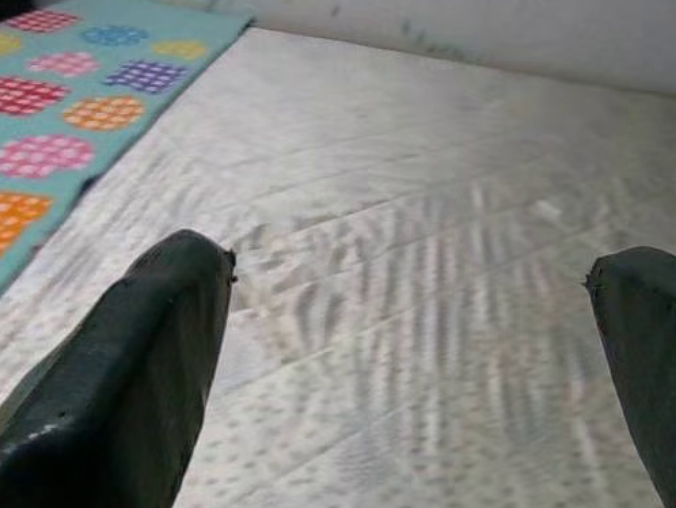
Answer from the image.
Give me the range from the camera to the spot at pixel column 635, row 218.
A. 336.9 centimetres B. 85.9 centimetres C. 170.1 centimetres D. 43.4 centimetres
B
Give me the range from the camera to the spot at pixel column 451, row 177.
A. 157.0 centimetres B. 486.2 centimetres C. 89.2 centimetres D. 276.2 centimetres
C
Give me the range from the camera to the spot at pixel column 288, row 283.
A. 363.3 centimetres B. 205.0 centimetres C. 65.3 centimetres D. 115.7 centimetres
C
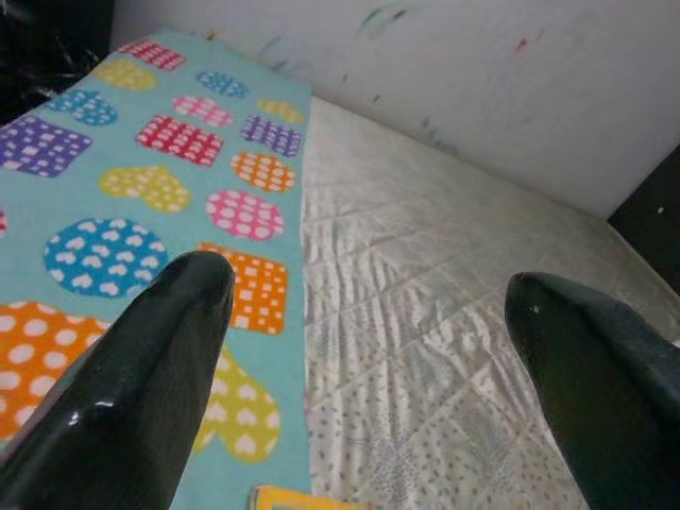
Give me the range from the camera to the spot at pixel column 361, row 208.
A. 41.0 centimetres B. 130.1 centimetres C. 88.6 centimetres D. 60.3 centimetres
C
Give me the range from the camera to the spot at pixel column 534, row 262.
A. 67.7 centimetres B. 106.4 centimetres
B
Give me the range from the camera to the spot at pixel column 584, row 309.
A. 11.7 centimetres B. 7.5 centimetres C. 3.0 centimetres D. 4.8 centimetres
B
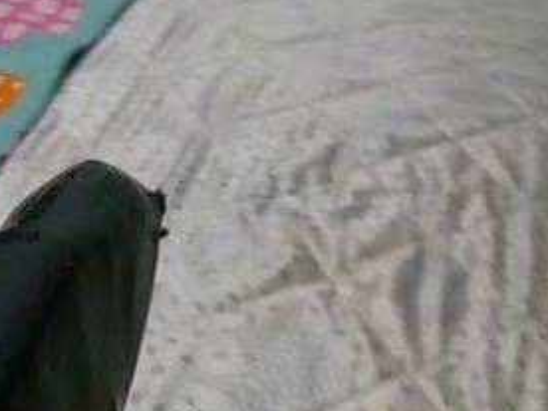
Give me the range from the camera to the spot at pixel column 280, row 189.
A. 33.0 centimetres B. 63.7 centimetres C. 123.0 centimetres
B
Give me the range from the camera to the spot at pixel column 304, row 217.
A. 61.7 centimetres B. 18.5 centimetres C. 41.3 centimetres D. 27.6 centimetres
A
Give me the range from the camera to the spot at pixel column 175, row 20.
A. 520.0 centimetres B. 149.5 centimetres C. 278.8 centimetres D. 80.2 centimetres
D
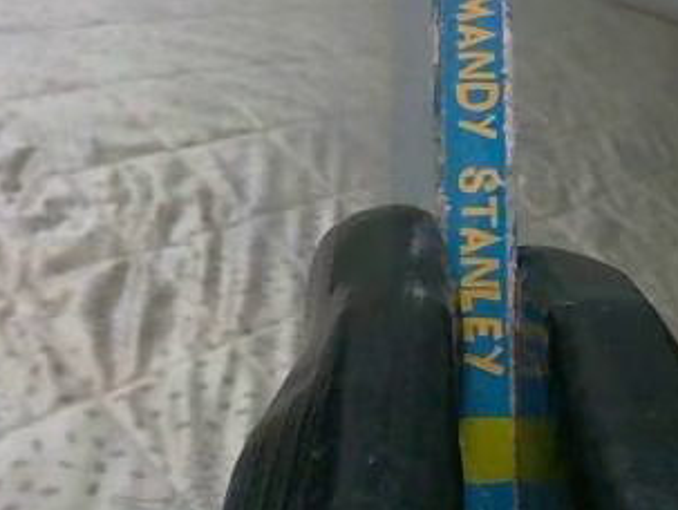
Give me the range from the camera to the spot at pixel column 667, row 83.
A. 241.2 centimetres B. 124.0 centimetres
B
Give me the range from the camera to the spot at pixel column 186, row 260.
A. 64.2 centimetres B. 42.7 centimetres
A
Give me the range from the camera to the spot at pixel column 330, row 45.
A. 151.7 centimetres B. 61.8 centimetres C. 96.8 centimetres
C
